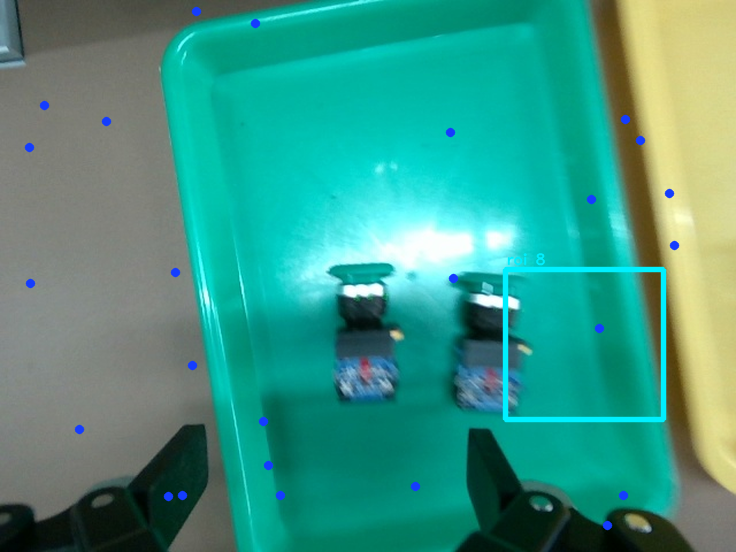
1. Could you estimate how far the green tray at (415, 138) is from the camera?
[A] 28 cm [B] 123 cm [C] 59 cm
[A] 28 cm
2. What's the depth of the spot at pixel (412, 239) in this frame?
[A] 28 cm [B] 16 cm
[A] 28 cm
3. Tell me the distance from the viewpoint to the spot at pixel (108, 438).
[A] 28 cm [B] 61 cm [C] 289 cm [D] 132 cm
[A] 28 cm
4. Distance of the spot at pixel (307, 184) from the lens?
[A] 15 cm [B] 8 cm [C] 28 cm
[C] 28 cm
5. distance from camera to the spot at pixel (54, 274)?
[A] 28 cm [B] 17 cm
[A] 28 cm
